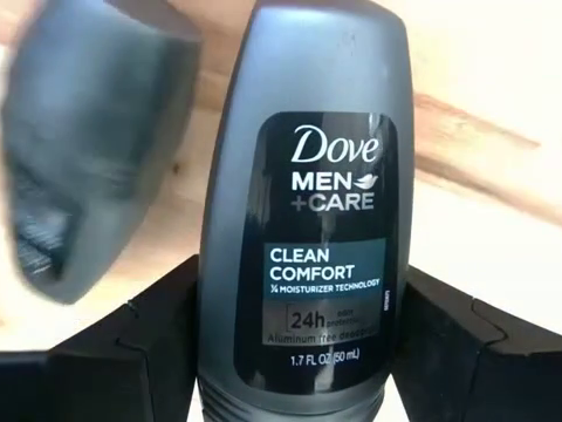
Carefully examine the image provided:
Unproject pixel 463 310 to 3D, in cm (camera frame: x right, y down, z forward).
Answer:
(3.4, 1.8, 7.2)

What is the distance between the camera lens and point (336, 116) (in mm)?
69

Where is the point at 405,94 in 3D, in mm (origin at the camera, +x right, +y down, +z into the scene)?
(24, -23, 76)

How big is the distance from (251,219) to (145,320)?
0.026 metres

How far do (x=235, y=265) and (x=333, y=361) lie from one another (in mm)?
26

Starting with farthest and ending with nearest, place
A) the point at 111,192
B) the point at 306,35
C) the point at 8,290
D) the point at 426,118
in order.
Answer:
the point at 8,290
the point at 426,118
the point at 111,192
the point at 306,35

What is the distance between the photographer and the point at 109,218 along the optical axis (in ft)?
0.340

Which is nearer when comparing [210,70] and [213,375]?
[213,375]

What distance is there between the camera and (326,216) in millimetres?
70

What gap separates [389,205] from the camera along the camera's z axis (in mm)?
75

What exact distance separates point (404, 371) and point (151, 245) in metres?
0.099

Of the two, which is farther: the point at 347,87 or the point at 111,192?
the point at 111,192

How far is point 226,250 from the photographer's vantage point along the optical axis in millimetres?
73

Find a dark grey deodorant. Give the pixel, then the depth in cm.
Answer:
(295,223), 7.0 cm

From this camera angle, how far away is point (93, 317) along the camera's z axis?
0.524 feet

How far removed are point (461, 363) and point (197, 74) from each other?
99mm

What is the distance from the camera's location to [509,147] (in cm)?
12.7

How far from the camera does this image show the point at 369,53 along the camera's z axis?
2.73 inches
